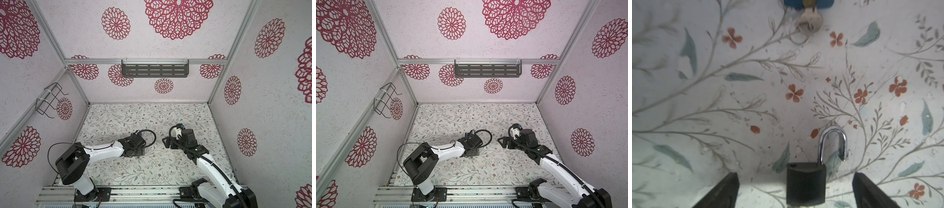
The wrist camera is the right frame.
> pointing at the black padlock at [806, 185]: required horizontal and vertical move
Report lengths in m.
Right 0.01 metres / down 0.01 metres
